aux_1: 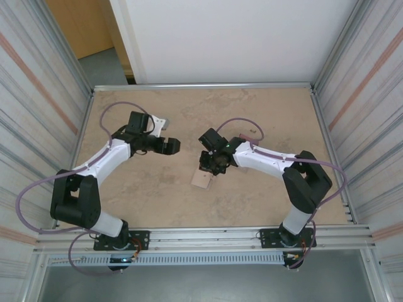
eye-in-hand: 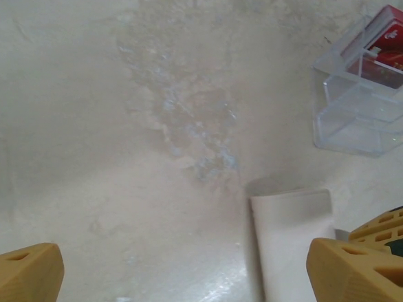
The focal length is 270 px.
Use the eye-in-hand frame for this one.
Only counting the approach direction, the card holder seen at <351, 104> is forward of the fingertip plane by 24.7 centimeters.
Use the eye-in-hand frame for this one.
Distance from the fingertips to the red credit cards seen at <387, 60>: 30.3 centimeters.
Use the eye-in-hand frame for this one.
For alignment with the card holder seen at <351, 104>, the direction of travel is right.
